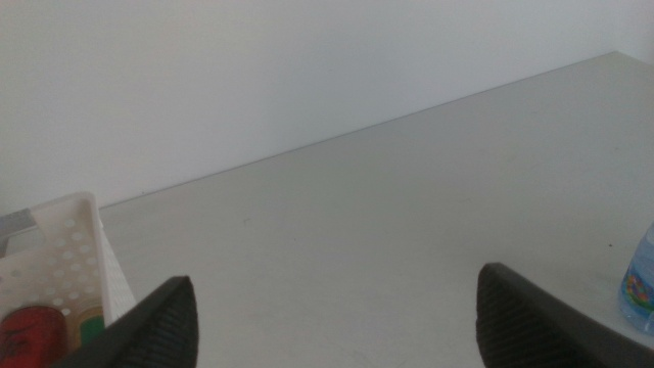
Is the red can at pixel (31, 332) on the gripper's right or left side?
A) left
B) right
A) left
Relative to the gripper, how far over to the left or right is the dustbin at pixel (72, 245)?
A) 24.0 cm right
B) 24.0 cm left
B) 24.0 cm left
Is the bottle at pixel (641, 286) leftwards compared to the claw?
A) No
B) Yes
A) No
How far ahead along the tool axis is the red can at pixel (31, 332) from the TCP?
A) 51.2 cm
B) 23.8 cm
B) 23.8 cm
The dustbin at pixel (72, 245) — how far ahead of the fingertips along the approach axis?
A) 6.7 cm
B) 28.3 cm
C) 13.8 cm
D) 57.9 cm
B) 28.3 cm
